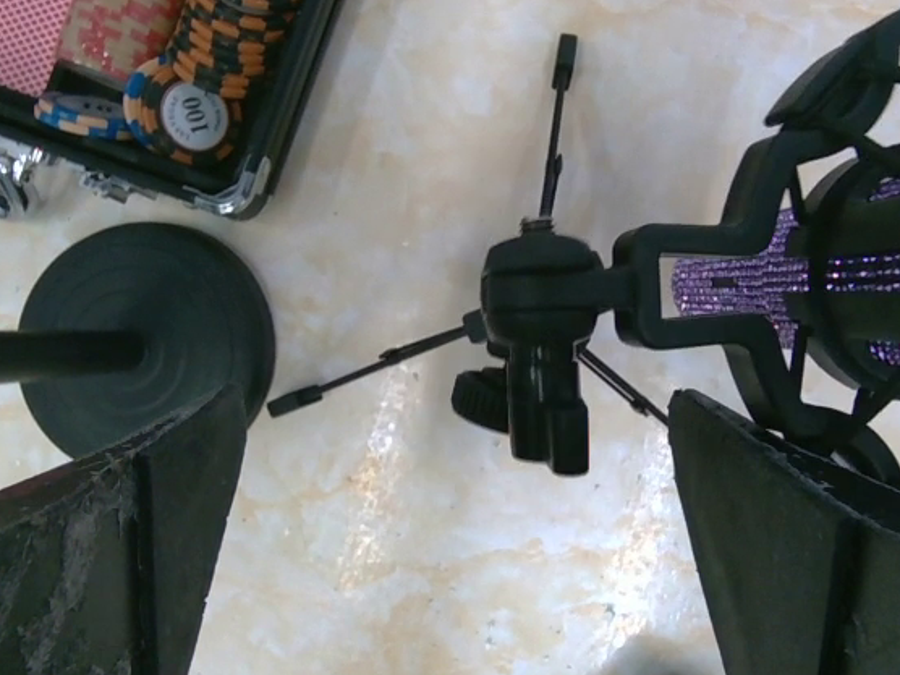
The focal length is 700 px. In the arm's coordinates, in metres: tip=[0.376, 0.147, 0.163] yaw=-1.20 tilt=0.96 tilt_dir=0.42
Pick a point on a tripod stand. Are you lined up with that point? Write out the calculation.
Tripod stand: pixel (534, 309)
Where the gripper would land, going straight down: (486, 386)
Error right in the image ≈ 0.016 m
Error up in the image ≈ 0.019 m
Image right, in the arm's axes = (cos(yaw), sin(yaw)) = (cos(-1.20), sin(-1.20)) = (0.362, -0.932)
Image up, in the arm's axes = (-sin(yaw), cos(yaw)) = (0.932, 0.362)
Move = error right × image right + error up × image up = 0.016 × (0.362, -0.932) + 0.019 × (0.932, 0.362) = (0.024, -0.008) m
Goal = tip + move = (0.376, 0.147) + (0.024, -0.008) = (0.400, 0.139) m
Distance to move = √(0.024² + (-0.008)²) = 0.025 m
Lined up (within 0.02 m)? 0.025 ≥ 0.02, so no
